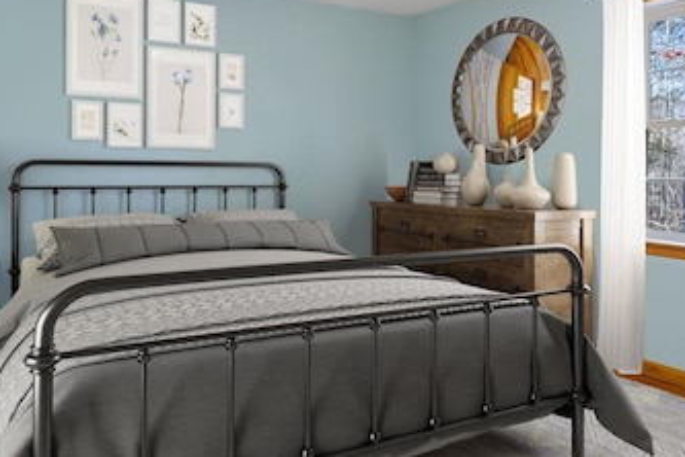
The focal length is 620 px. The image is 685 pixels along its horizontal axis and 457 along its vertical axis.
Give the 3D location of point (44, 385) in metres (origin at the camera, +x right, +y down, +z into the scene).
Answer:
(-0.67, 0.35, 1.34)

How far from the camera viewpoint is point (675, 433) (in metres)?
2.87

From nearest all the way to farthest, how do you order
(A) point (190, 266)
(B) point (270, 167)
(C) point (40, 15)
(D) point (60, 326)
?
(D) point (60, 326) → (A) point (190, 266) → (C) point (40, 15) → (B) point (270, 167)

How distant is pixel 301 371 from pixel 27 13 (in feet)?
10.0

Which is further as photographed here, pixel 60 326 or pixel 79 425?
pixel 60 326

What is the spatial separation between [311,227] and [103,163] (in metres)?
1.41

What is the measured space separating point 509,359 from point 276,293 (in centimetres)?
85

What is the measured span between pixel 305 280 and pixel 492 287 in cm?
157

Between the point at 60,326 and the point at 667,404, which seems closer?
the point at 60,326

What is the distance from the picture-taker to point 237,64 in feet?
14.1

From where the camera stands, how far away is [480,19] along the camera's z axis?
15.0 ft

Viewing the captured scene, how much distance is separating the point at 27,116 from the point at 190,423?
2.80 meters

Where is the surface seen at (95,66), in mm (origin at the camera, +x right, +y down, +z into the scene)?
(-1587, -1036, 3769)

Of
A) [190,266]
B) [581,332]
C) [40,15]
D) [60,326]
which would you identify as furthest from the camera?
[40,15]

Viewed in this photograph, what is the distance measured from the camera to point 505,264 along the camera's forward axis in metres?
3.67

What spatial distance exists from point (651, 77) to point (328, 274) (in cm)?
239

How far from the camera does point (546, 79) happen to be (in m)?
4.12

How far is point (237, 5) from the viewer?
429cm

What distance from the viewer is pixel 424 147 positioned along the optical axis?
16.8 feet

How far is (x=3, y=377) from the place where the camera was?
188cm

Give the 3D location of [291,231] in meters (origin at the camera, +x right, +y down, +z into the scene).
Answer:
(-0.31, 0.01, 3.56)

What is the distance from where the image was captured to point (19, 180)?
3572 millimetres

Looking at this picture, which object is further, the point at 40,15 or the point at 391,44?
the point at 391,44
